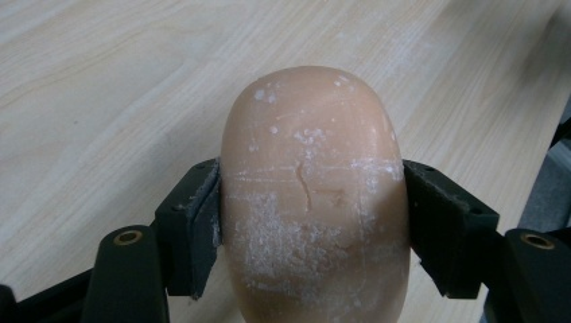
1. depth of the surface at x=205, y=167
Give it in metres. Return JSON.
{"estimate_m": 0.092}
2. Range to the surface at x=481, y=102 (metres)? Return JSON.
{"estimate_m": 0.223}
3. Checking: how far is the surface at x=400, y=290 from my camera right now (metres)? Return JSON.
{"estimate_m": 0.082}
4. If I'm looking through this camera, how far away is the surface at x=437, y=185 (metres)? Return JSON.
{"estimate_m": 0.080}
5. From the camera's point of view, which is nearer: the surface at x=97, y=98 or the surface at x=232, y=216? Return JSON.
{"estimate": "surface at x=232, y=216"}
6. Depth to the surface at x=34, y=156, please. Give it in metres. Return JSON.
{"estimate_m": 0.131}
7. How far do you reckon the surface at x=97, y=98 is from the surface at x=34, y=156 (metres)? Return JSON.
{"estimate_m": 0.038}
